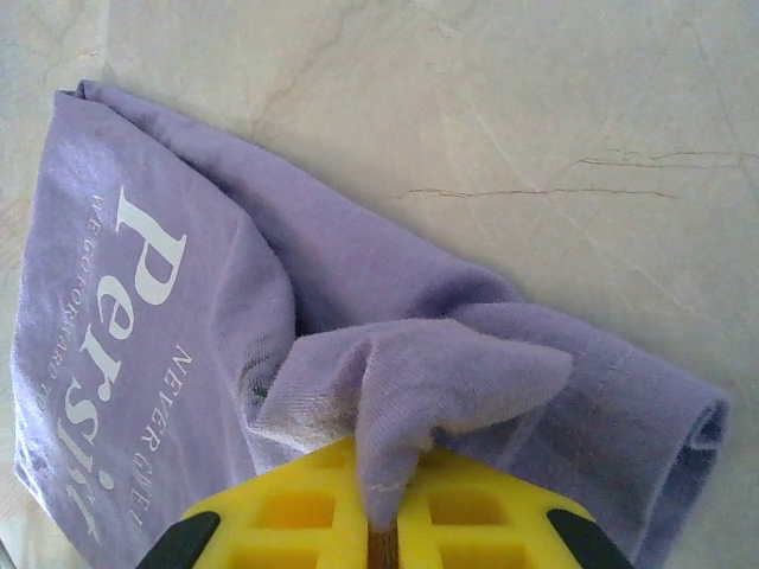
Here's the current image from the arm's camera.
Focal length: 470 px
| side shift to align with the t-shirt located at [178, 296] (inches; count right as positive) | -3.1 |
| remaining stroke from the gripper tips to the t-shirt located at [178, 296] (inches) | 3.6 |
